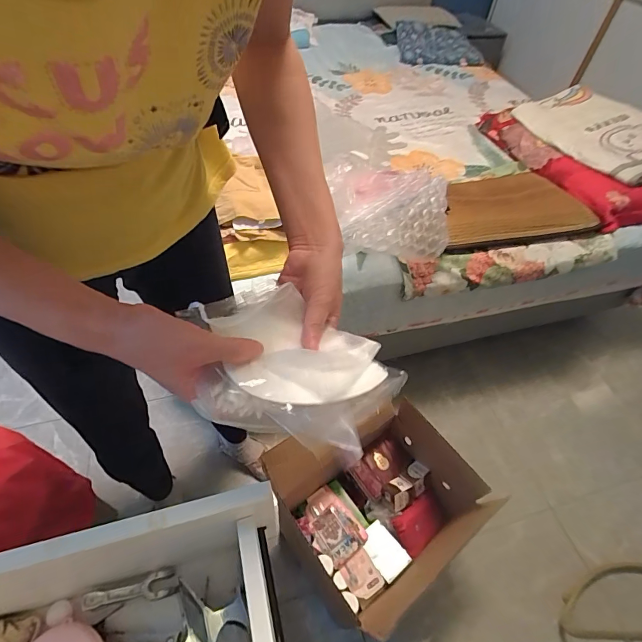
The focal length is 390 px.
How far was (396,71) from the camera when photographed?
6.165ft

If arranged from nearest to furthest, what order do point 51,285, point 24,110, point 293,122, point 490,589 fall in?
1. point 24,110
2. point 51,285
3. point 293,122
4. point 490,589

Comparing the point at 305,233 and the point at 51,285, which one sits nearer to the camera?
the point at 51,285

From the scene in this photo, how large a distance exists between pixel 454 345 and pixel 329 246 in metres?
1.234

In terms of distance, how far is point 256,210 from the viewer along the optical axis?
2.675ft

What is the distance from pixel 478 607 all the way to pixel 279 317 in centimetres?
98.6

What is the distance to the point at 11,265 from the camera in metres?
0.284

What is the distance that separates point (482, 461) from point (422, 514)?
343 mm

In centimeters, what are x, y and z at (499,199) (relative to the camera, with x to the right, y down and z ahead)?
(56.7, -38.6, 122.5)

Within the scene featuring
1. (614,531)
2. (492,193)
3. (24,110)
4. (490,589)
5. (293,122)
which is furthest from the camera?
(492,193)

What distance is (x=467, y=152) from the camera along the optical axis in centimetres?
143.1

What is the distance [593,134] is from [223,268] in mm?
1377

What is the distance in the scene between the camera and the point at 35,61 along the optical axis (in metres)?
0.175

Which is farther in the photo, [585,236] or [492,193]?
[492,193]

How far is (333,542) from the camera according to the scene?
88.4 cm

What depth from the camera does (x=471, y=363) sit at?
1.428 meters

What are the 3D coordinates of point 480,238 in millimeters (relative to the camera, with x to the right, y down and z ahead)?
(470, -243, 1139)

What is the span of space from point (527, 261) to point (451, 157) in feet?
1.938

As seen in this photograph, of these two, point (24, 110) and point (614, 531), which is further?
point (614, 531)

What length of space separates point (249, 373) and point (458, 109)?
1.787 m

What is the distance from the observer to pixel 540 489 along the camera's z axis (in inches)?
45.17

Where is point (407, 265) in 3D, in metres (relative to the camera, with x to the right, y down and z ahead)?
(0.207, -0.133, 0.924)

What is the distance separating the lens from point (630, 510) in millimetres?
1100
